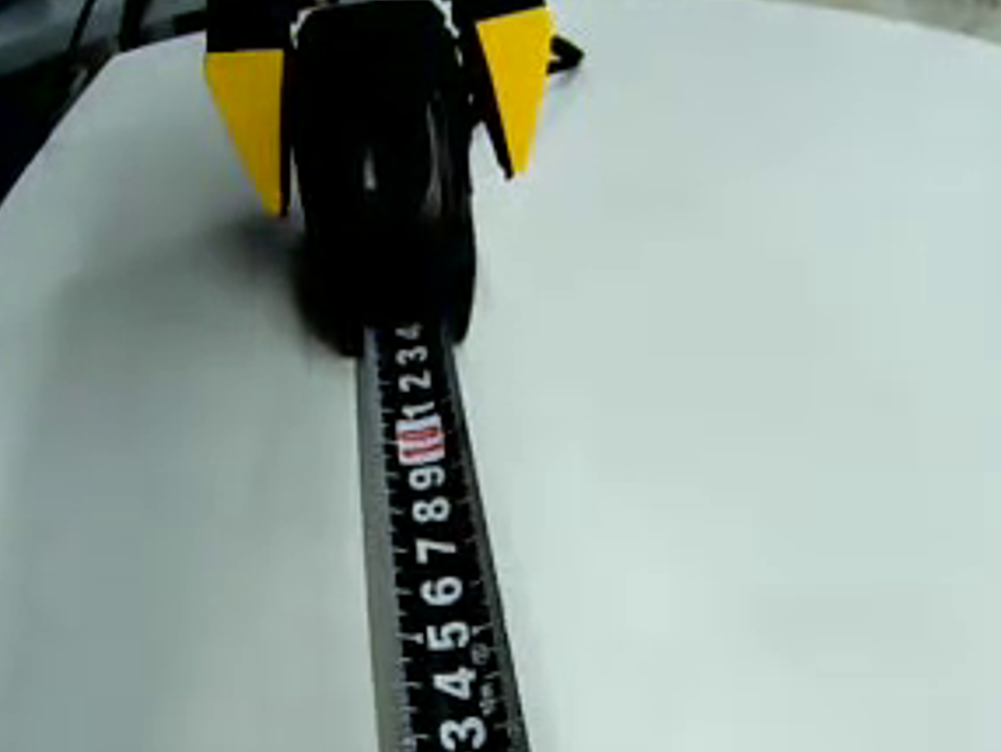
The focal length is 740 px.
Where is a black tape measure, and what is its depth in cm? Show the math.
Location: (453, 687)
Opposite edges: (379, 630), (499, 607)
Apparent span = √((499 - 379)² + (630 - 607)²) = 122 px
Actual span ≈ 2.4 cm
Distance = focal length × actual span / apparent span = 740 × 2.4 / 122 = 14.6 cm
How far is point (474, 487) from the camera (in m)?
0.163
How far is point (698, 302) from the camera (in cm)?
21.6
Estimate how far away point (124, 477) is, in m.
0.181
